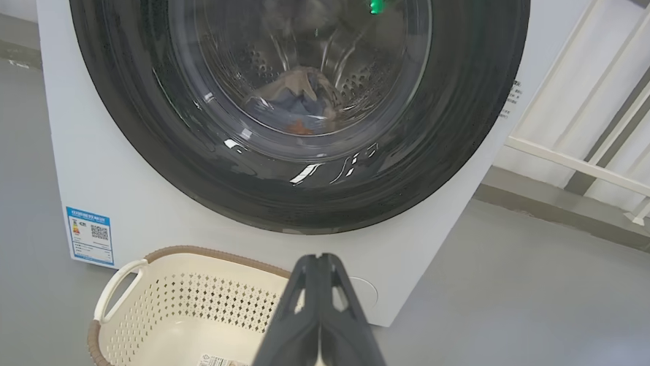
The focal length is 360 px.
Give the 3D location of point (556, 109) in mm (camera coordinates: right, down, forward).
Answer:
(858, -275, 1317)

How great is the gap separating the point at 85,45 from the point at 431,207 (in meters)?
0.458

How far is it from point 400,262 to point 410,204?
0.154m

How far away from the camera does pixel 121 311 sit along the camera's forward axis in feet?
1.424

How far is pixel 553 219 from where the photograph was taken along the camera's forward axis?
4.480ft

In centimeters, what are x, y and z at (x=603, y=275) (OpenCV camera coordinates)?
(89.3, 29.7, 109.9)

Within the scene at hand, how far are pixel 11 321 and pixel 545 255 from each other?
4.276ft

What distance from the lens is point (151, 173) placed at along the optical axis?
1.582 ft

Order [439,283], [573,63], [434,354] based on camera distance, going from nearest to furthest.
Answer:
1. [434,354]
2. [439,283]
3. [573,63]

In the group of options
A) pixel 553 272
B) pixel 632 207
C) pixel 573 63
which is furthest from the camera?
pixel 632 207

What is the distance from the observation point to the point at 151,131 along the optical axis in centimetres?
42.0

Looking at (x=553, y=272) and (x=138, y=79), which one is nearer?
(x=138, y=79)

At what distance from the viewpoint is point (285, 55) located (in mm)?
443

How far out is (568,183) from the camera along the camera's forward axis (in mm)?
1550

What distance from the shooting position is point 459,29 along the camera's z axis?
1.185 feet

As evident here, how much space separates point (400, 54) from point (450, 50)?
62mm

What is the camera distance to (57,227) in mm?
647

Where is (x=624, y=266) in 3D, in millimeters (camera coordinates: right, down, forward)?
(1048, 291, 1198)

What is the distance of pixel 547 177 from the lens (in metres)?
1.538

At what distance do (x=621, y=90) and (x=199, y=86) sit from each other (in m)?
1.530

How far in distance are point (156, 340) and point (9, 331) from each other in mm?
197

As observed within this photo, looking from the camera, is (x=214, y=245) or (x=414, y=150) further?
(x=214, y=245)

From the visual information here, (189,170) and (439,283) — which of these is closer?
(189,170)
